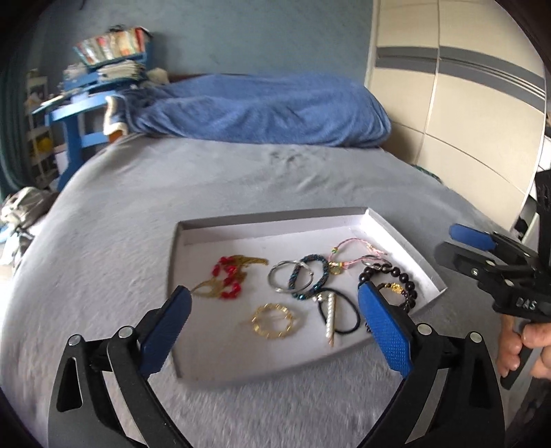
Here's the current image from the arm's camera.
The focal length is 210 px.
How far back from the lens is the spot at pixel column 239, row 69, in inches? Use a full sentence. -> From where the picture was taken, the spot at pixel column 239, row 69 is about 50.8 in away.
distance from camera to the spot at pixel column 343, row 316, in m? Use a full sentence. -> From the viewpoint of this photo, the spot at pixel column 343, row 316 is 0.198 m away.
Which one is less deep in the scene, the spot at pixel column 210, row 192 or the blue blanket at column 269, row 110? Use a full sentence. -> In this photo, of the spot at pixel column 210, row 192 and the blue blanket at column 269, row 110, the one closer to the camera is the spot at pixel column 210, row 192.
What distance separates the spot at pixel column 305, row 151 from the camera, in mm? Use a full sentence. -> The spot at pixel column 305, row 151 sits 758 mm from the camera.
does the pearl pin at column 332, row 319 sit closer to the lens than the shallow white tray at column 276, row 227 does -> yes
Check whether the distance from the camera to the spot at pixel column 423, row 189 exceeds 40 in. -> no
